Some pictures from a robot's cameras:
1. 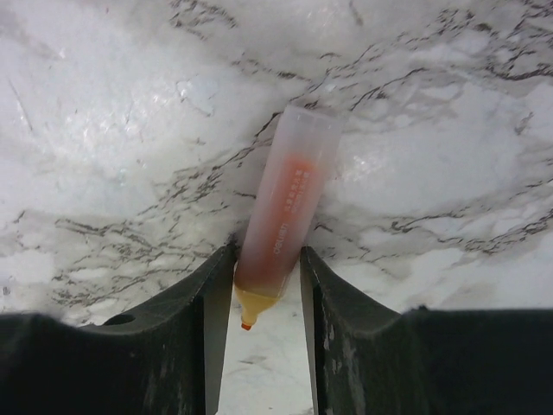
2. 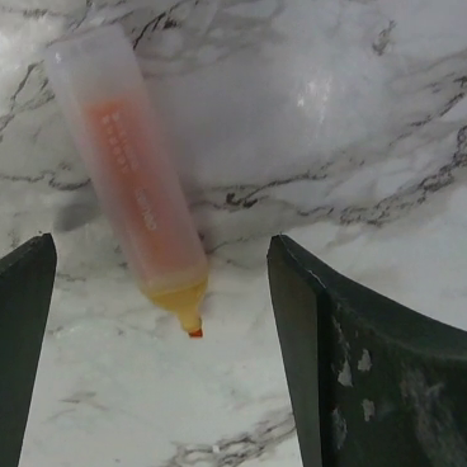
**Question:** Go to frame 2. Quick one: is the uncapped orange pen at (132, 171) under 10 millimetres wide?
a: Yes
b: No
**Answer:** b

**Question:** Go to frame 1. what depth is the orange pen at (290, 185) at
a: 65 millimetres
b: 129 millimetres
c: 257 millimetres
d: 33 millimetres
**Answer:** b

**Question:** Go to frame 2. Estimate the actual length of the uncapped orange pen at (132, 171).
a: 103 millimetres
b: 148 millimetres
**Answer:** a

